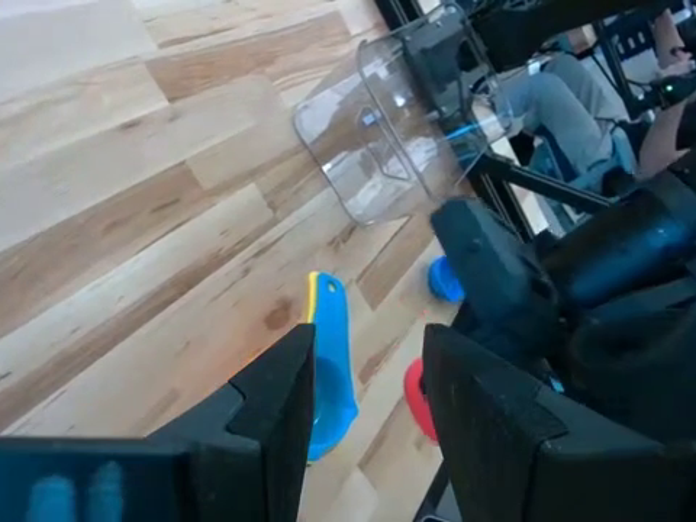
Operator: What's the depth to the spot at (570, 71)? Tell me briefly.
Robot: 215.0 centimeters from the camera.
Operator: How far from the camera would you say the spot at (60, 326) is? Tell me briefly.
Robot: About 29.1 centimeters.
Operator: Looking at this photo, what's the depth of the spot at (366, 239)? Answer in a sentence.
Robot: The camera is 51.4 centimeters from the spot at (366, 239).
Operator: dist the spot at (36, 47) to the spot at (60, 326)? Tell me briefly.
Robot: Roughly 19.6 centimeters in a straight line.
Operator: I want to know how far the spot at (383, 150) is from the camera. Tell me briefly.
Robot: About 43.2 centimeters from the camera.
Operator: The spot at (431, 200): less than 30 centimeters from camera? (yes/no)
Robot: no
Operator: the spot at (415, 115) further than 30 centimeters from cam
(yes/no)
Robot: yes
